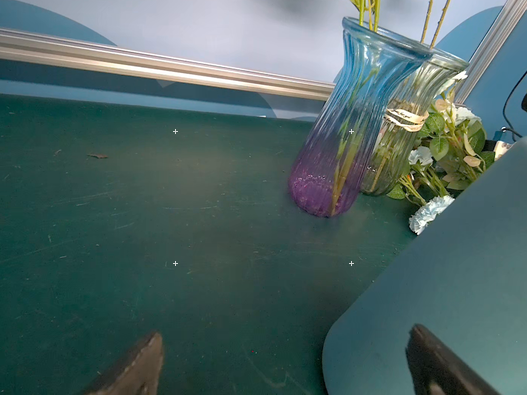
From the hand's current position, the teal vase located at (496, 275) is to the right.
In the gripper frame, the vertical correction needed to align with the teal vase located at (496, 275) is 1.0 centimeters up.
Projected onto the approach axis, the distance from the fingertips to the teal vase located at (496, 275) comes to 1.5 centimeters.
